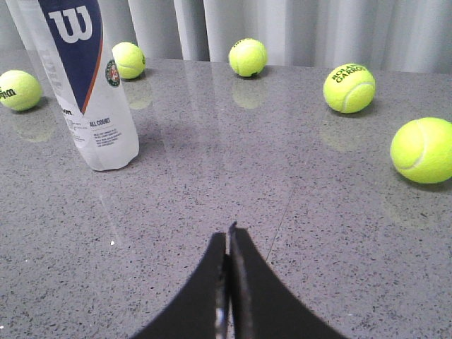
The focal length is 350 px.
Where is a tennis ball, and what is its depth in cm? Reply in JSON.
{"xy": [349, 86], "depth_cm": 43.9}
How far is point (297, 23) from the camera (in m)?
0.611
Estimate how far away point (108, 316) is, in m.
0.261
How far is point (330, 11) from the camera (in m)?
0.586
